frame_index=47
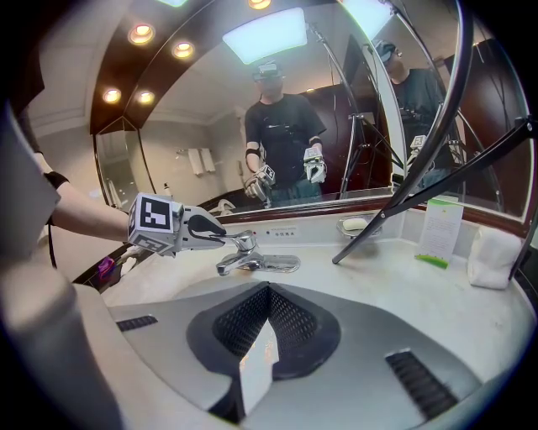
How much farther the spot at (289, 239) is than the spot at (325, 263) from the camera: 10.3 centimetres.
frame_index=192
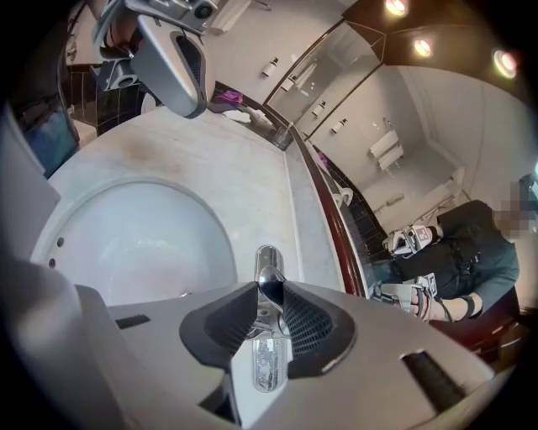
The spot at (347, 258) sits 20.7 centimetres from the camera.
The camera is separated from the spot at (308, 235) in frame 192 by 31.5 centimetres.
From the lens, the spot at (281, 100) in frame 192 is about 89.0 centimetres away.
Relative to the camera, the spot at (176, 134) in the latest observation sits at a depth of 28.8 centimetres.
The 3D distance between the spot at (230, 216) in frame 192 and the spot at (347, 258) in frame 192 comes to 24.3 centimetres.
